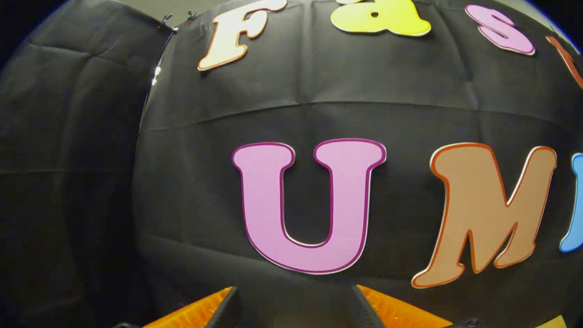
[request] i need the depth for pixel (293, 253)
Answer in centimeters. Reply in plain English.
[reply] The depth of pixel (293, 253) is 41.4 centimeters.
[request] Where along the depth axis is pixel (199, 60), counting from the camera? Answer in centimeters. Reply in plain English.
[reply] Pixel (199, 60) lies at roughly 56.5 centimeters from the camera.
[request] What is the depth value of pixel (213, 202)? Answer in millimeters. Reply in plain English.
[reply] The depth of pixel (213, 202) is 501 millimeters.
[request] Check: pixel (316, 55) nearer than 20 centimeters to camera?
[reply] No.
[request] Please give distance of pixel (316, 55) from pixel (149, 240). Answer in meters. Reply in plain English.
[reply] Pixel (316, 55) and pixel (149, 240) are 0.765 meters apart.
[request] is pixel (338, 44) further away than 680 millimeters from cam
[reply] No.
